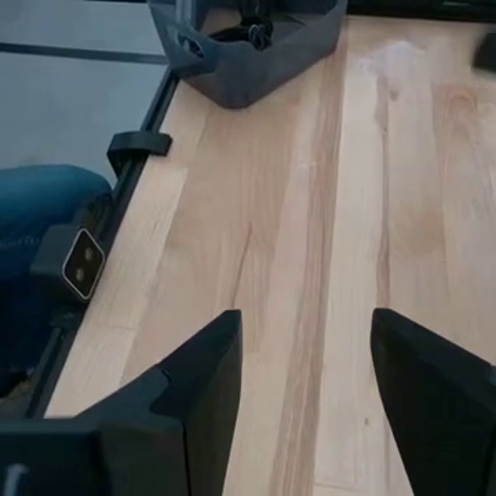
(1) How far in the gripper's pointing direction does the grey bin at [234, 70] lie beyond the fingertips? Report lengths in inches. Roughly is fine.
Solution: About 15 inches.
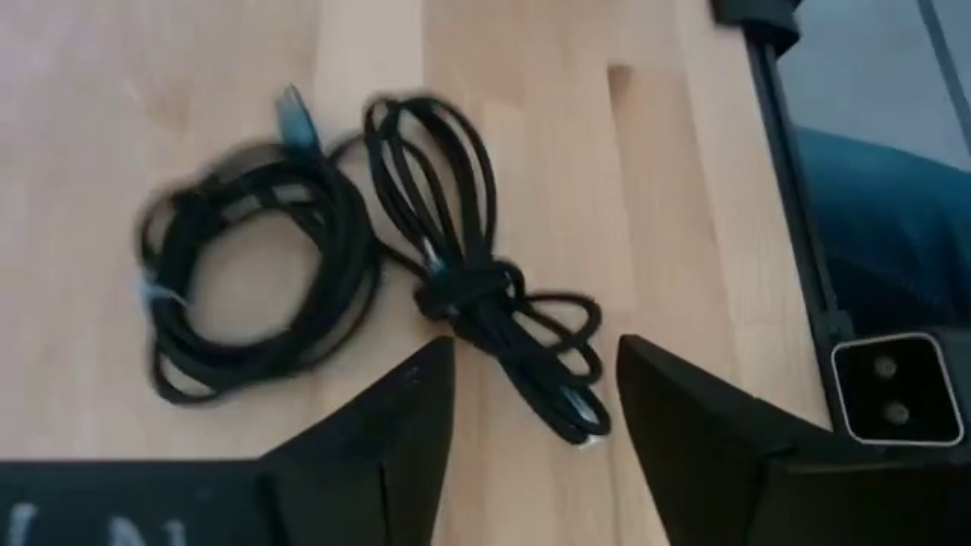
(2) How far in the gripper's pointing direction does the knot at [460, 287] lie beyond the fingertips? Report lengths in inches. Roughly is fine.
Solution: About 2 inches.
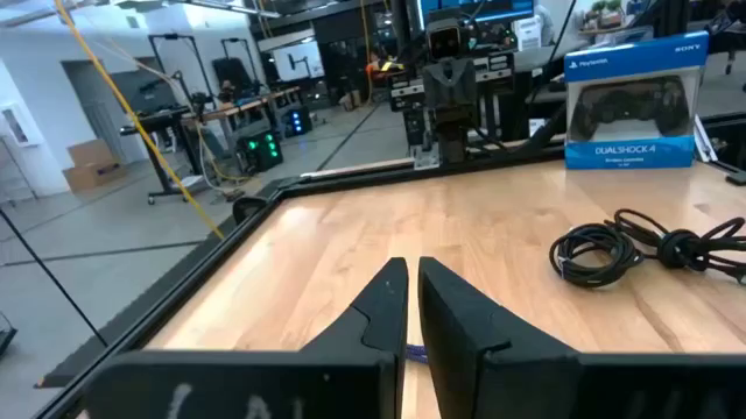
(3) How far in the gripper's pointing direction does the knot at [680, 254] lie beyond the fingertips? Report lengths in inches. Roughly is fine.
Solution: About 8 inches.
